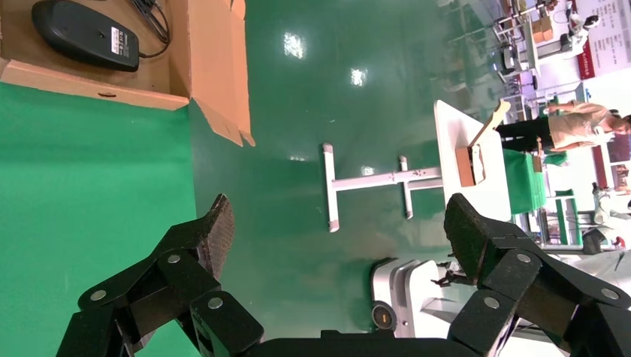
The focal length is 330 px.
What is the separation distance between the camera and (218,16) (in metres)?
0.53

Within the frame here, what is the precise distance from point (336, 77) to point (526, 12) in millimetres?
5471

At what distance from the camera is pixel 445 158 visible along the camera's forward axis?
131.4 centimetres

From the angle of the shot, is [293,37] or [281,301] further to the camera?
[293,37]

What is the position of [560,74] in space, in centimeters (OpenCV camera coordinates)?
(417.2, -177.7, 552.2)

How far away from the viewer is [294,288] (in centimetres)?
156.6

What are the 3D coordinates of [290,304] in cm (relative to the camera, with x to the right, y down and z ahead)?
(-11.8, 59.0, 153.2)

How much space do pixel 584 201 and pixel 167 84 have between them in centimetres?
566.4

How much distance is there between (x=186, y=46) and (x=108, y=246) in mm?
274

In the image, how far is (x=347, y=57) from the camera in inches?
86.04

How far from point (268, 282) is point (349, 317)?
645mm

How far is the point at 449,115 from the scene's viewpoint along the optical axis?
4.626 ft

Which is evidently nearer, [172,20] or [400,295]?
[172,20]

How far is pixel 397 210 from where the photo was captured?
241.5 centimetres

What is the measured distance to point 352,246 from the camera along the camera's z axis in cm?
195.0

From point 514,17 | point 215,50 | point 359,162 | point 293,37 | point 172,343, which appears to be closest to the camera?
point 172,343

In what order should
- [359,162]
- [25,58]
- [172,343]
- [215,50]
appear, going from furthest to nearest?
[359,162]
[215,50]
[172,343]
[25,58]

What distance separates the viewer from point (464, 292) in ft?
6.76

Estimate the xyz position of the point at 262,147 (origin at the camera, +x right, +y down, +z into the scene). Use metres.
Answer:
(-0.245, -0.142, 1.523)

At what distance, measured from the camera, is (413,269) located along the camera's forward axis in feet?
6.13

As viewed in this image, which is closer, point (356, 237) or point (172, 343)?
point (172, 343)

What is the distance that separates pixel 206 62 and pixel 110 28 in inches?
4.95

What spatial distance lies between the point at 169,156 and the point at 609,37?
6.86m
